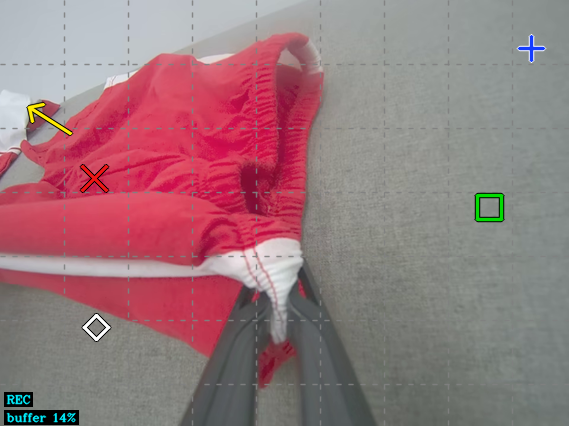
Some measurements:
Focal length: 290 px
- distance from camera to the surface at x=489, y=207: 11.7 cm.
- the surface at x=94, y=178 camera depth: 18.7 cm.
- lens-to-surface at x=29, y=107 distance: 37.9 cm.
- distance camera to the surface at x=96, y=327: 15.0 cm.
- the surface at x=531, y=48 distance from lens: 16.0 cm.
